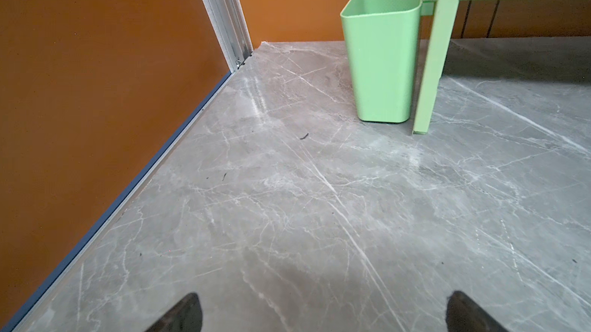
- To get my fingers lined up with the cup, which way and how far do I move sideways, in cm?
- 5cm right
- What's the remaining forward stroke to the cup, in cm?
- Approx. 16cm
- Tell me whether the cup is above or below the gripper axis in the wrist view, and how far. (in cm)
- 7cm up
